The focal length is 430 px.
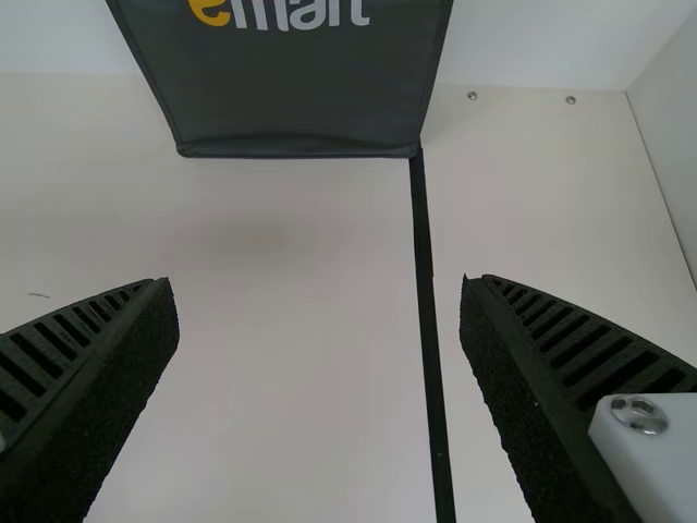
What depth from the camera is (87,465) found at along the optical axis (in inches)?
2.92

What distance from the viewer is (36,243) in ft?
1.531

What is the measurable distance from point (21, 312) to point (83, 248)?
86 millimetres

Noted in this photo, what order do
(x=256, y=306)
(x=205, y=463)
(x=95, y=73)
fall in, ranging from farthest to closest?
1. (x=95, y=73)
2. (x=256, y=306)
3. (x=205, y=463)

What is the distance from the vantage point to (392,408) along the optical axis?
410 mm

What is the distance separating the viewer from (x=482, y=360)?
9.9 cm

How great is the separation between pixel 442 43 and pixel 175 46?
0.243 metres

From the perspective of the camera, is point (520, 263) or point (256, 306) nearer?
point (256, 306)

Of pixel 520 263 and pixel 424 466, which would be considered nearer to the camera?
pixel 424 466

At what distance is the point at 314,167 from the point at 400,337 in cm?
23.2

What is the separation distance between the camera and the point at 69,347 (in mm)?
82

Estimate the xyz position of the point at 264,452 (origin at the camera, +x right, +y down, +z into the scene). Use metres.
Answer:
(-0.078, 0.175, 0.388)

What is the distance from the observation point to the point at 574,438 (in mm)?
65

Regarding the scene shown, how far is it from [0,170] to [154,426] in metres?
0.369

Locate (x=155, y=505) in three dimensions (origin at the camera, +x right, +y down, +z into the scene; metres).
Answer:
(-0.168, 0.211, 0.366)

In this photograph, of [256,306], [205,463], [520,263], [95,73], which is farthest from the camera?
[95,73]

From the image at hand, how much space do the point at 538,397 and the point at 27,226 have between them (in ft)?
1.858

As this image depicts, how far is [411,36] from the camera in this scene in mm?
381

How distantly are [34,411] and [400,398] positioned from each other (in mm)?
376

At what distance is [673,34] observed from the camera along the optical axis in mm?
523

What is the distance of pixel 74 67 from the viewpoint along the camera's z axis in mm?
568

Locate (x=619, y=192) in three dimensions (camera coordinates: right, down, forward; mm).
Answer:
(337, -86, 530)

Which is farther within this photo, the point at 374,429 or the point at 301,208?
the point at 301,208
